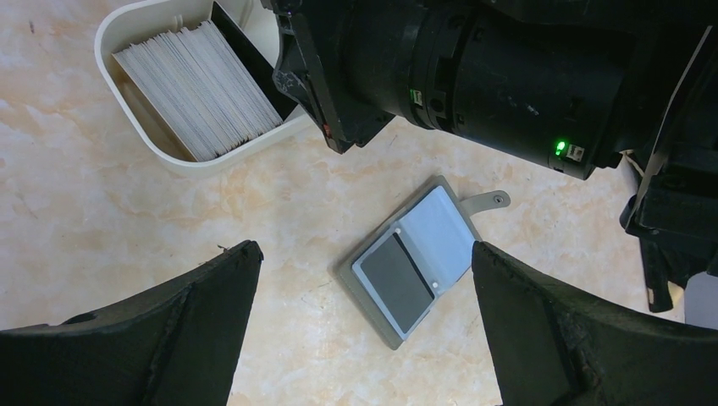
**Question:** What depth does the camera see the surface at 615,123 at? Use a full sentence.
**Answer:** Measured from the camera, the surface at 615,123 is 10.6 centimetres away.

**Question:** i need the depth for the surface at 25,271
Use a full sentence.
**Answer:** The estimated depth of the surface at 25,271 from the camera is 24.2 centimetres.

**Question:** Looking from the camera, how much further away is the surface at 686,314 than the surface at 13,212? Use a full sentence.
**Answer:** From the viewpoint, the surface at 686,314 is farther than the surface at 13,212 by approximately 43.2 centimetres.

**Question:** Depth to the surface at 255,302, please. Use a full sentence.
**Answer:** Looking through the camera, the surface at 255,302 is about 30.7 centimetres away.

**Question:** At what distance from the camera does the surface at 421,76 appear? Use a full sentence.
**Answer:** The range from the camera to the surface at 421,76 is 13.4 centimetres.

